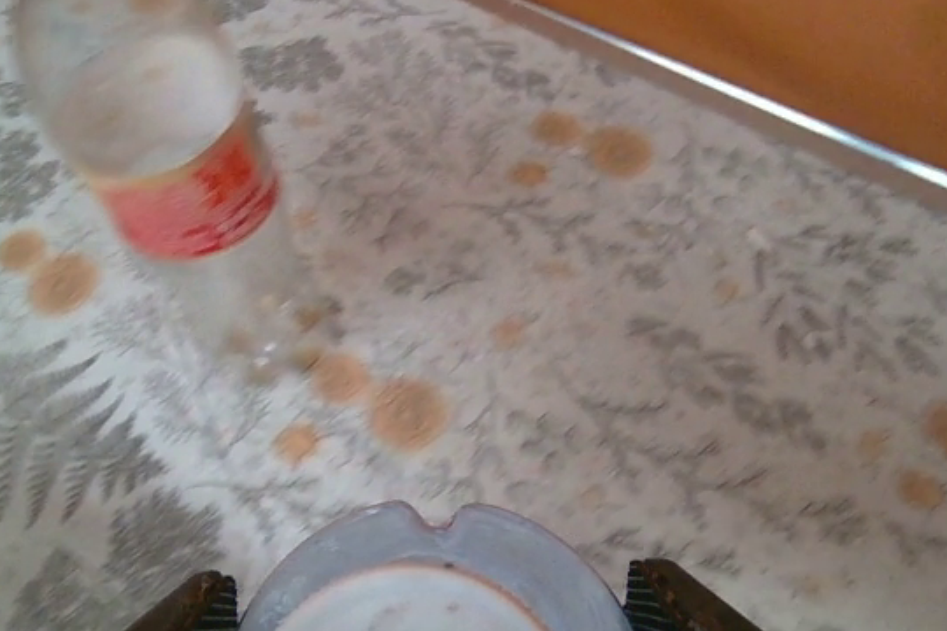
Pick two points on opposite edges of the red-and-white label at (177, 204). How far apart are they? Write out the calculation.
Physical size ≈ 5.6 cm
Opposite edges: (120, 230), (271, 163)
Size in pixels = √((271 − 120)² + (230 − 163)²) = 165 px
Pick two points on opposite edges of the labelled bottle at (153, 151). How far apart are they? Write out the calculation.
Physical size ≈ 5.7 cm
Opposite edges: (91, 190), (246, 94)
Size in pixels = √((246 − 91)² + (190 − 94)²) = 182 px
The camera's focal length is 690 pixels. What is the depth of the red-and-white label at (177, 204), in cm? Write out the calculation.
Distance from the camera = focal length × physical size ÷ size in pixels = 690 × 5.6 ÷ 165 = 23.4 cm
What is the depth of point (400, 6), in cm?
47.0
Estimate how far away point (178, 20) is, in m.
0.202
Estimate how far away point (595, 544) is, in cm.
30.4
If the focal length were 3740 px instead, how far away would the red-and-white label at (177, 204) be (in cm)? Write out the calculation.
Distance from the camera = focal length × physical size ÷ size in pixels = 3740 × 5.6 ÷ 165 = 126.9 cm
